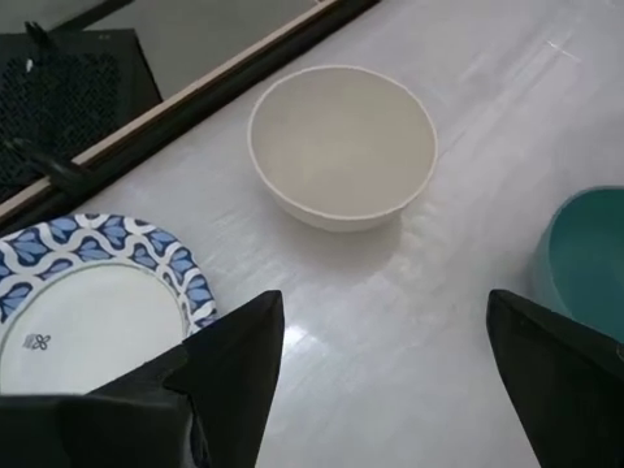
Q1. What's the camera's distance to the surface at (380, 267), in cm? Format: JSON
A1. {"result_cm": 36}

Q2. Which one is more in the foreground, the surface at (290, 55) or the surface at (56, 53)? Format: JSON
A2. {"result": "surface at (290, 55)"}

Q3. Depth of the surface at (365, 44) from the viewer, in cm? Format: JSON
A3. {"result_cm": 47}

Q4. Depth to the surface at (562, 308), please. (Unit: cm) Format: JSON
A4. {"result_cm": 27}

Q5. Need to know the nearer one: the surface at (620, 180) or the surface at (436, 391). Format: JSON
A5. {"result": "surface at (436, 391)"}

